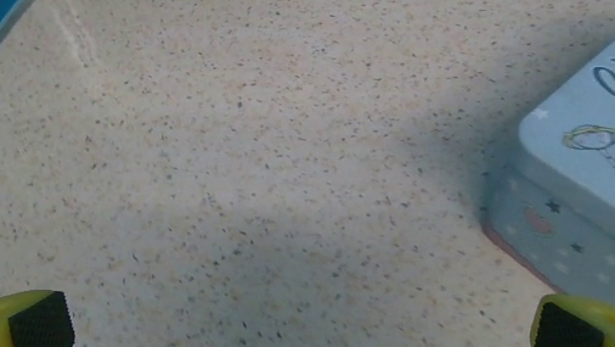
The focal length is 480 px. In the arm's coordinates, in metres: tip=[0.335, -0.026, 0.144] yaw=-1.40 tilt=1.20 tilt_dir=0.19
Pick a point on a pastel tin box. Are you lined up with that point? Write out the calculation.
Pastel tin box: at (584, 206)
Going straight down, the gripper lands: below the image
Error right in the image ≈ 0.105 m
Error up in the image ≈ 0.065 m
Image right, in the arm's axes = (cos(yaw), sin(yaw)) = (cos(-1.40), sin(-1.40)) = (0.170, -0.985)
Image up, in the arm's axes = (-sin(yaw), cos(yaw)) = (0.985, 0.170)
Move = error right · image right + error up · image up = 0.105 · (0.170, -0.985) + 0.065 · (0.985, 0.170) = (0.082, -0.092) m
Target = tip + move = (0.335, -0.026) + (0.082, -0.092) = (0.417, -0.118) m
Distance to move = √(0.082² + (-0.092)²) = 0.123 m
Lined up (within 0.02 m)? 0.123 ≥ 0.02, so no
